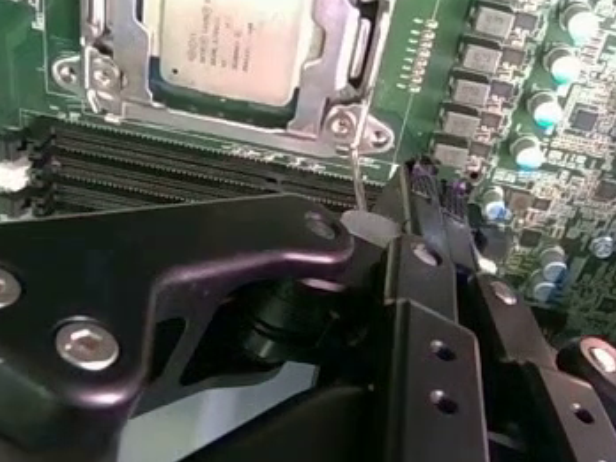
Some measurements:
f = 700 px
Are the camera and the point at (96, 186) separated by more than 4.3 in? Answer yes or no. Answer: yes
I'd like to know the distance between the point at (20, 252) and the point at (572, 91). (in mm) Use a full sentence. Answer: The 3D distance between the point at (20, 252) and the point at (572, 91) comes to 166 mm.
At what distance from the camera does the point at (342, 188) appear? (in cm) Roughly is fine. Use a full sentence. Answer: The point at (342, 188) lies at roughly 22 cm from the camera.
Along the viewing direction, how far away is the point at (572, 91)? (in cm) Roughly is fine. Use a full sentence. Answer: The point at (572, 91) lies at roughly 20 cm from the camera.
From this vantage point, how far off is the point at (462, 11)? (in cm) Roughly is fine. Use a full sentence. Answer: The z-distance from the camera to the point at (462, 11) is 19 cm.
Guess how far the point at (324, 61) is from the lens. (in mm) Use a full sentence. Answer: The point at (324, 61) has a depth from the camera of 195 mm.
